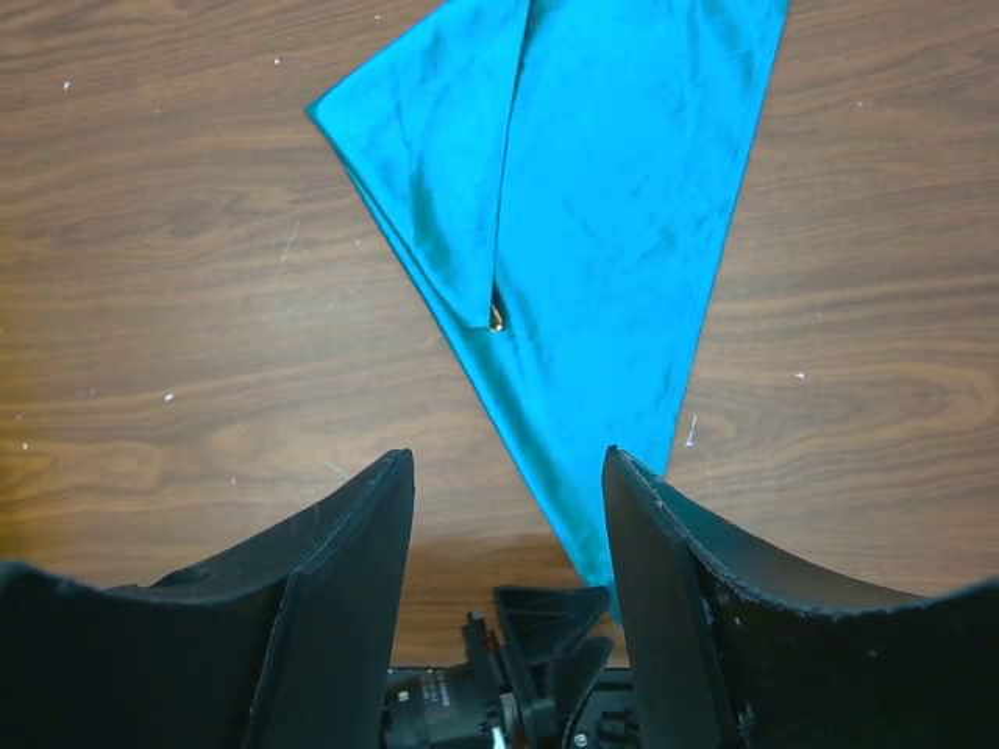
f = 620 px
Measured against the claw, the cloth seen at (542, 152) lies right.
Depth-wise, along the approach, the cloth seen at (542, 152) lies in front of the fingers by 33.1 centimetres.
